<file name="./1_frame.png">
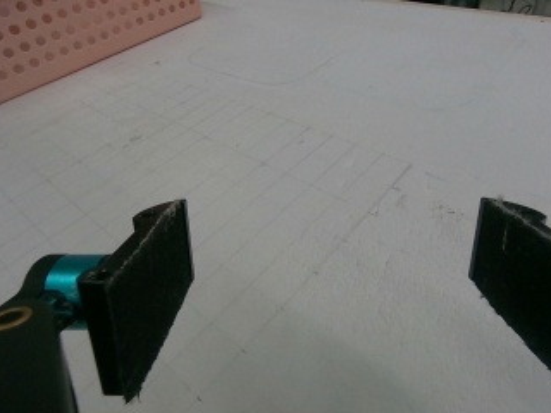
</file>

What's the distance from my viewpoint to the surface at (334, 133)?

The depth is 253 millimetres.

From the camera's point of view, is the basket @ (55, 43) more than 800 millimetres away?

no

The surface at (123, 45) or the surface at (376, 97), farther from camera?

the surface at (123, 45)

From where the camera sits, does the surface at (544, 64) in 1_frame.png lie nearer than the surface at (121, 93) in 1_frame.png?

yes

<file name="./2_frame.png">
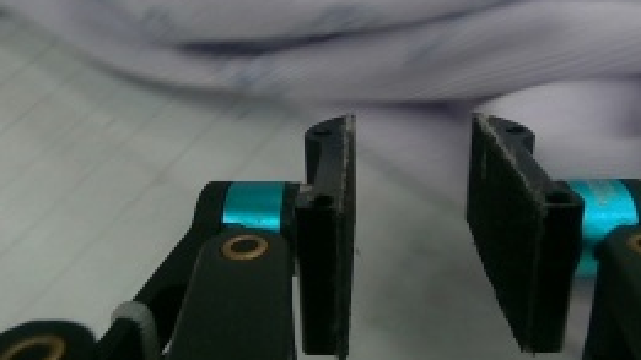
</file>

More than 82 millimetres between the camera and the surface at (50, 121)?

yes

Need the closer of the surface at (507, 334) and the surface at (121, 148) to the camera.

The surface at (507, 334) is the nearer one.

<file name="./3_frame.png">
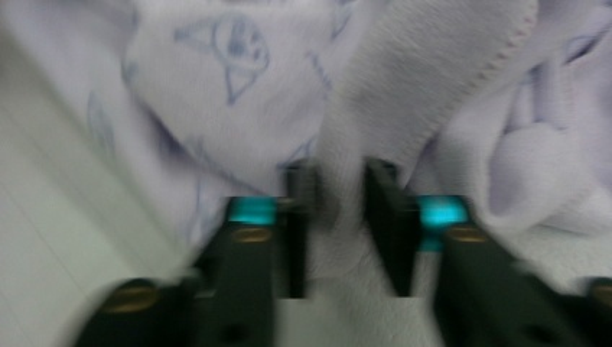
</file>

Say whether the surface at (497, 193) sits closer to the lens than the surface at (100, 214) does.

yes

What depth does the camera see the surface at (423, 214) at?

Maybe 76 millimetres.

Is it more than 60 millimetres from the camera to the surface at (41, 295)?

yes

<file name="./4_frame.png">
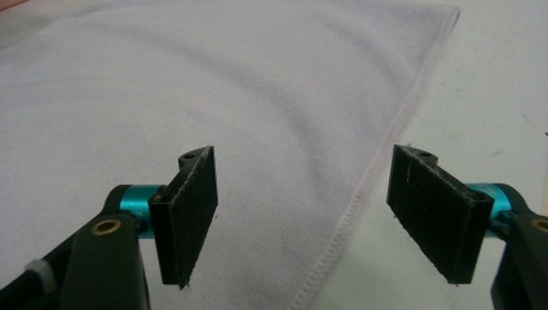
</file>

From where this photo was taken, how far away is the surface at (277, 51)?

Roughly 245 millimetres from the viewpoint.

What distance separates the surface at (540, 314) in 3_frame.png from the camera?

Around 49 millimetres.

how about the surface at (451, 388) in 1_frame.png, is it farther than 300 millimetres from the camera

no

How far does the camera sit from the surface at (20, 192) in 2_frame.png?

178 millimetres.

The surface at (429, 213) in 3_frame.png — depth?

Close to 77 millimetres.

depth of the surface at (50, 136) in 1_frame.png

Somewhere near 307 millimetres.

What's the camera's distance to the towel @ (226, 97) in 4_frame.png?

It's roughly 209 millimetres from the lens.

